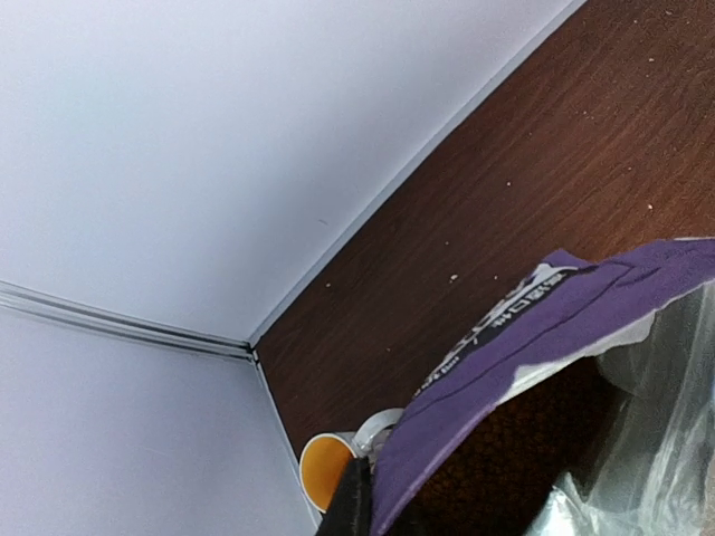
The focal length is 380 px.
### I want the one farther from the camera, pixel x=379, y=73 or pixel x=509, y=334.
pixel x=379, y=73

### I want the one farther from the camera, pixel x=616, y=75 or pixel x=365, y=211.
pixel x=365, y=211

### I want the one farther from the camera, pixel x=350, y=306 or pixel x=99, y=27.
pixel x=350, y=306

